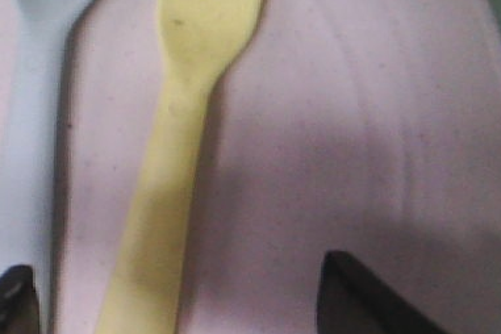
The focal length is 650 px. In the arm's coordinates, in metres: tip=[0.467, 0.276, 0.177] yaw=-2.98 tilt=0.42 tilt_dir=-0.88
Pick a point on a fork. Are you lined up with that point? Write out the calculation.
Fork: pixel (179, 161)
Where the gripper would land: (229, 261)
Gap right in the image ~ -0.010 m
Gap up in the image ~ 0.025 m
Image right, in the arm's axes = (cos(yaw), sin(yaw)) = (cos(-2.98), sin(-2.98)) = (-0.987, -0.161)
Image up, in the arm's axes = (-sin(yaw), cos(yaw)) = (0.161, -0.987)
Move = gap right * image right + gap up * image up = -0.010 * (-0.987, -0.161) + 0.025 * (0.161, -0.987) = (0.014, -0.023) m
New position = tip + move = (0.467, 0.276) + (0.014, -0.023) = (0.481, 0.253) m
Distance to move = sqrt(0.014**2 + (-0.023)**2) = 0.027 m
Lined up (within 0.02 m)? 0.027 >= 0.02, so no
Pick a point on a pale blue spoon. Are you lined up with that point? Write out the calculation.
Pale blue spoon: pixel (50, 29)
Where the gripper would land: (229, 261)
Gap right in the image ~ -0.040 m
Gap up in the image ~ 0.058 m
Image right, in the arm's axes = (cos(yaw), sin(yaw)) = (cos(-2.98), sin(-2.98)) = (-0.987, -0.161)
Image up, in the arm's axes = (-sin(yaw), cos(yaw)) = (0.161, -0.987)
Move = gap right * image right + gap up * image up = -0.040 * (-0.987, -0.161) + 0.058 * (0.161, -0.987) = (0.049, -0.051) m
New position = tip + move = (0.467, 0.276) + (0.049, -0.051) = (0.516, 0.225) m
Distance to move = sqrt(0.049**2 + (-0.051)**2) = 0.071 m
Lined up (within 0.02 m)? 0.071 >= 0.02, so no
